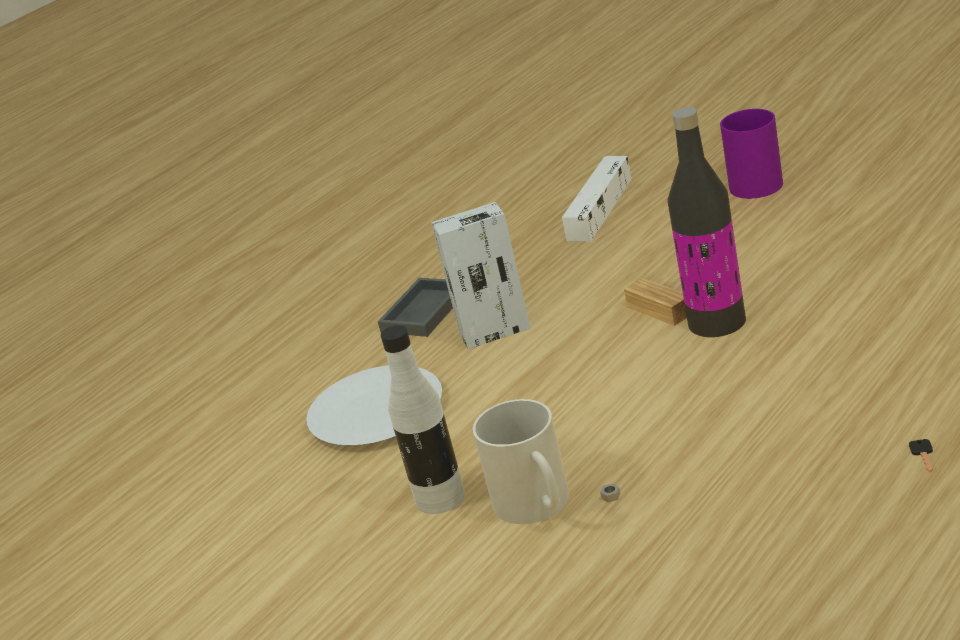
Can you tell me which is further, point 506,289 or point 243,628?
point 506,289

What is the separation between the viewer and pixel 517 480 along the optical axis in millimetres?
1654

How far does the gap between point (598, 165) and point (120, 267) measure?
0.82 meters

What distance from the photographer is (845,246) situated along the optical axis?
206.5cm

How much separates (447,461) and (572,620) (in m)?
0.27

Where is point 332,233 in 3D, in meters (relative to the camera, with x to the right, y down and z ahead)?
(-0.242, -0.142, 2.454)

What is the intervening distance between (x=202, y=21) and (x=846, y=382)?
232.3cm

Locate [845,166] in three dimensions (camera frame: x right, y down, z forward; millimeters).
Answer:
(555, -233, 2272)

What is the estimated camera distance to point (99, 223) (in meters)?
2.70

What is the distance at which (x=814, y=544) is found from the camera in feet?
5.09

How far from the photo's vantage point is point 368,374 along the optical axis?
2.01m

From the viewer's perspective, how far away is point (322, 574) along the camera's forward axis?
1685 millimetres

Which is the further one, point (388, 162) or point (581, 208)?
point (388, 162)

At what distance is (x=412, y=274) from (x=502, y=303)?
0.28 meters

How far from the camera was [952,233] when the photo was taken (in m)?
2.03

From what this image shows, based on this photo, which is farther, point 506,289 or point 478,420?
point 506,289

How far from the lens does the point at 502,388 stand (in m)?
1.94
